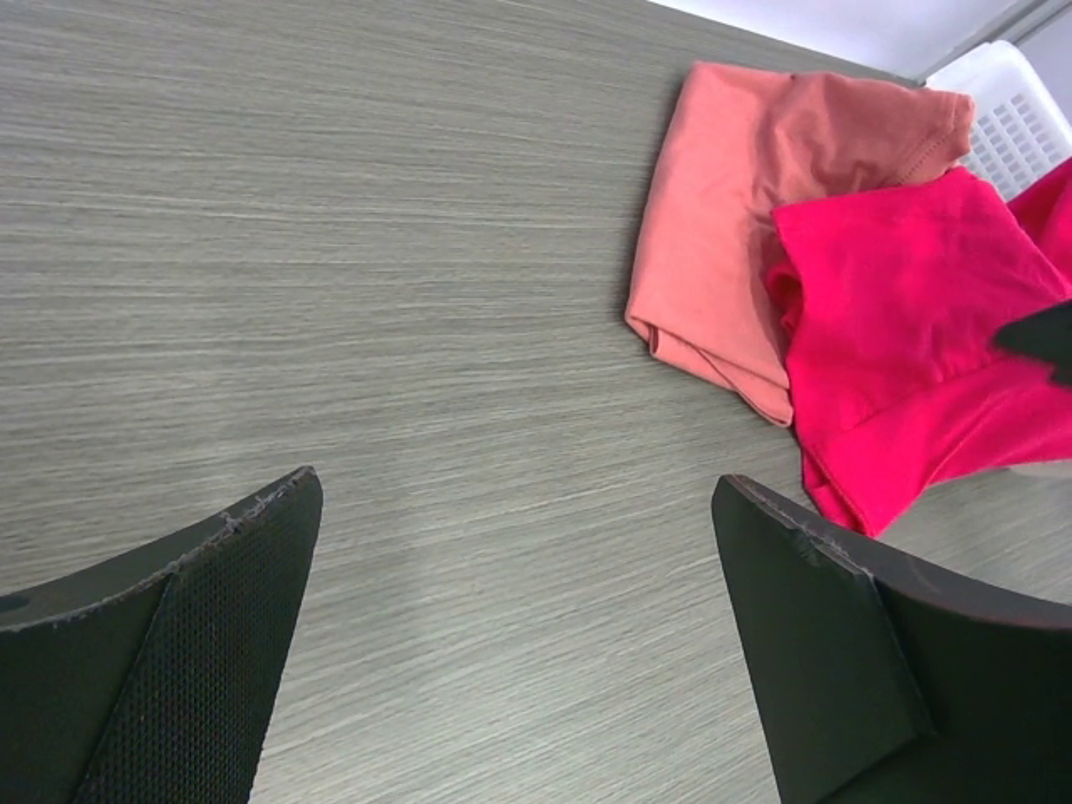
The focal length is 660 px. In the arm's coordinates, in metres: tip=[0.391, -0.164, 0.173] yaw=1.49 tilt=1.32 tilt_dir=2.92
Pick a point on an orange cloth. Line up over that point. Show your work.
Orange cloth: pixel (761, 141)
Where the gripper would land: (359, 579)
Gap right in the picture ≈ 0.247 m
Gap up in the picture ≈ 0.318 m
Picture right, in the arm's axes = (cos(yaw), sin(yaw)) = (cos(1.49), sin(1.49)) = (0.081, 0.997)
Picture up, in the arm's axes = (-sin(yaw), cos(yaw)) = (-0.997, 0.081)
Move = gap right · picture right + gap up · picture up = 0.247 · (0.081, 0.997) + 0.318 · (-0.997, 0.081) = (-0.297, 0.272) m
New position = tip + move = (0.391, -0.164) + (-0.297, 0.272) = (0.094, 0.108) m
Length of the move = √((-0.297)² + 0.272²) = 0.403 m
Lined up before the move (within 0.02 m)? 0.403 ≥ 0.02, so no
